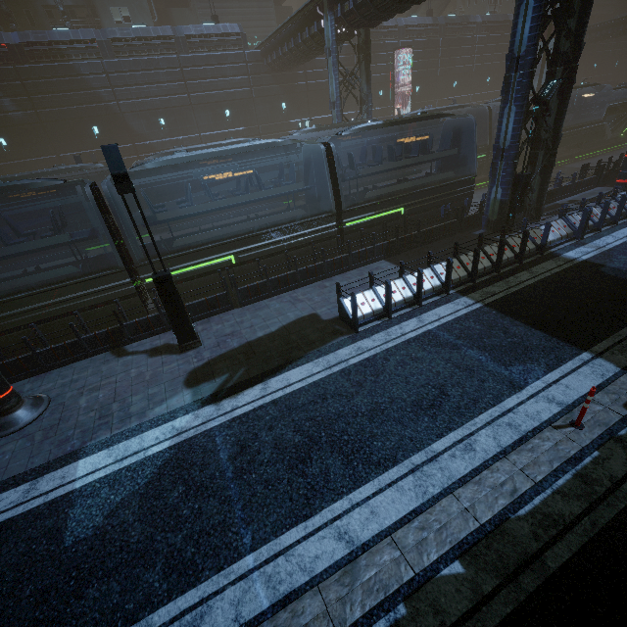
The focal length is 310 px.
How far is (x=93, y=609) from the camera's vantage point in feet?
14.6

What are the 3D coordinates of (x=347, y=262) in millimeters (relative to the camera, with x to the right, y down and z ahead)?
(1395, -2123, 12938)

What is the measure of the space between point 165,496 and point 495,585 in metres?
5.39

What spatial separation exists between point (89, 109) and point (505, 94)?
3085 cm

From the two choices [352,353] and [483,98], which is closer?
[352,353]

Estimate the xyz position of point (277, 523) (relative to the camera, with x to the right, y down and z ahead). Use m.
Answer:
(-0.58, 3.43, 5.12)

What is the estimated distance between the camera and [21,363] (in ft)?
30.6

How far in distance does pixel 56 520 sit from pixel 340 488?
514 centimetres

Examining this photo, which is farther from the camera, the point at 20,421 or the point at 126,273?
the point at 126,273

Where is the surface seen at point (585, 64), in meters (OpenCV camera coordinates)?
(42.41, -38.90, 48.91)

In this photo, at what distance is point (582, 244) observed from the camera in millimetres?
12422

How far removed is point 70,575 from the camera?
487cm

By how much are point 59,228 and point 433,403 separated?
12265 millimetres

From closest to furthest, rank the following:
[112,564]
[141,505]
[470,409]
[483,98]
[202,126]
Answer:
[112,564]
[141,505]
[470,409]
[202,126]
[483,98]

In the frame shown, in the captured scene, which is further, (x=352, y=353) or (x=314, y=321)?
(x=314, y=321)

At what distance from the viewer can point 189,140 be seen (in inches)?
1188

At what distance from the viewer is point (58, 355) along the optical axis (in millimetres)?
9656

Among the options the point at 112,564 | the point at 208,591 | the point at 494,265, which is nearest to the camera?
the point at 208,591

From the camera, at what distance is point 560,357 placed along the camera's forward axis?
7.44 metres

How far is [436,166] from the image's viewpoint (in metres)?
17.9

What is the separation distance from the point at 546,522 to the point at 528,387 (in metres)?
2.89

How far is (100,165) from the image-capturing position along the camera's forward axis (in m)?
15.3

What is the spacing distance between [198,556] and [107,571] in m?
1.42
